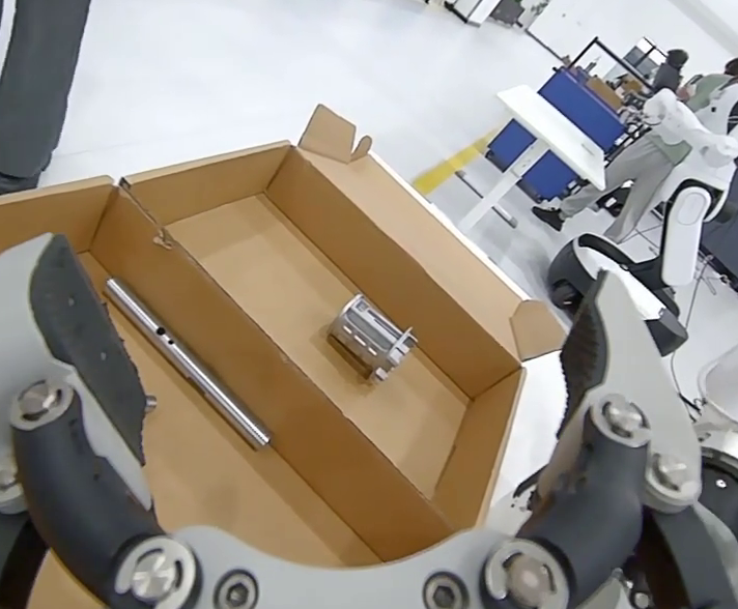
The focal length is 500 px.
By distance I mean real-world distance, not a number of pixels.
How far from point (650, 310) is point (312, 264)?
2.26 meters

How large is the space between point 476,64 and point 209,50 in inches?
154.33

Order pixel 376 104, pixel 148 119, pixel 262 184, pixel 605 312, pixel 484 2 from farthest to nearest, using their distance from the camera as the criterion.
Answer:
pixel 484 2 → pixel 376 104 → pixel 148 119 → pixel 262 184 → pixel 605 312

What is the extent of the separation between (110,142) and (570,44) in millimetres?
6343

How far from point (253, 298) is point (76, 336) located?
32.4 cm

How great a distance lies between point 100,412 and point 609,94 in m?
3.95

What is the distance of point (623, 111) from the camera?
3.02 metres

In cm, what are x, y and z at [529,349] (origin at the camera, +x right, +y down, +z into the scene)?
(15.8, 4.4, 50.5)

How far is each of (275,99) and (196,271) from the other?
2.11m

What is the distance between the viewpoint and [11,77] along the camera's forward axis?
87.0 centimetres

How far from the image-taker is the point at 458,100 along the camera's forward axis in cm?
401.0

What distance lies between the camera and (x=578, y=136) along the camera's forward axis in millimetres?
2478

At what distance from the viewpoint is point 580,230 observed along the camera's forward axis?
348.0 cm

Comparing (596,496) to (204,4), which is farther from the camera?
(204,4)

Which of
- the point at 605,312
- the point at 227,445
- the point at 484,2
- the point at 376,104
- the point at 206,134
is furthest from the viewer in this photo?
the point at 484,2

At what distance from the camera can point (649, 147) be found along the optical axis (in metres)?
2.79

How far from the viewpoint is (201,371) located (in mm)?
324

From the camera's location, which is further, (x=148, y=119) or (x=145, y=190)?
(x=148, y=119)

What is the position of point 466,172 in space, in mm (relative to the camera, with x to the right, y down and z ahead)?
(612, -821, 3067)

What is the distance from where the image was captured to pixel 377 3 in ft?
15.26

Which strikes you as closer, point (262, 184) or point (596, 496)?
point (596, 496)

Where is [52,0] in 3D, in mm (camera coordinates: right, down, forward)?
(-580, -553, 803)

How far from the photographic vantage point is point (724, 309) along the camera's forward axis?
4.63 metres
